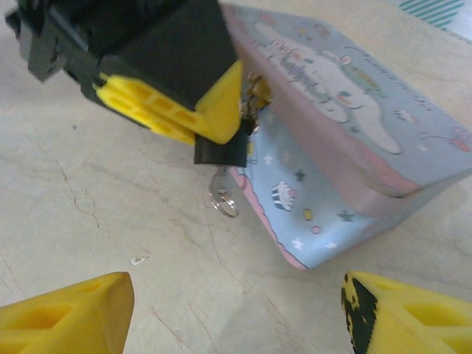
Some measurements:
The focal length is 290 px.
Which way would a fan aimed from the pouch at 346,125 at the padlock at 221,151 push the air, left or right as seen by the camera?
left
Suppose a grasp at the current spot misses the pouch at 346,125. Seen from the camera, which side of the empty grasp is the pouch at 346,125 on, left or right?
right
